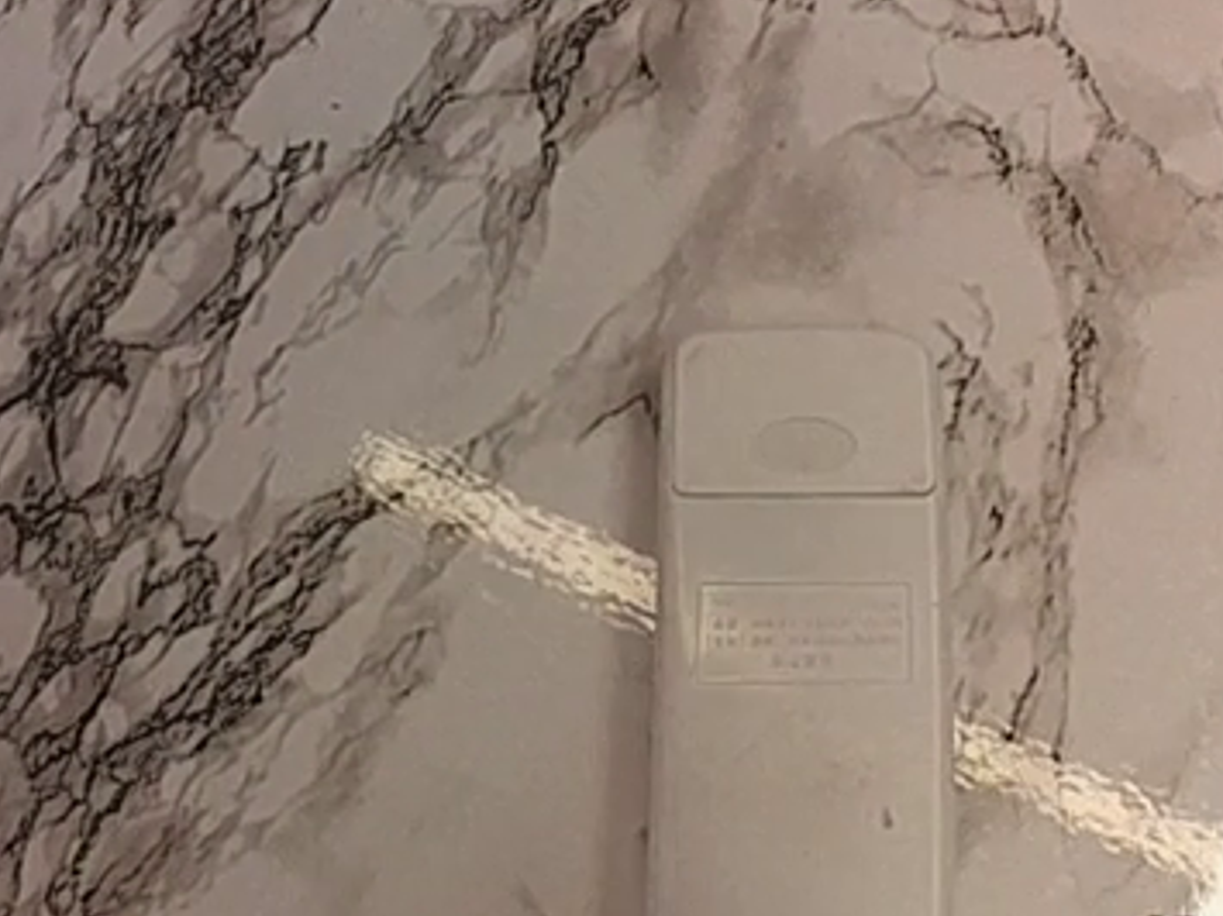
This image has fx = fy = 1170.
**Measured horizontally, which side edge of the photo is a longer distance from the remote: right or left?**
Left.

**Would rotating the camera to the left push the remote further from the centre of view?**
Yes.

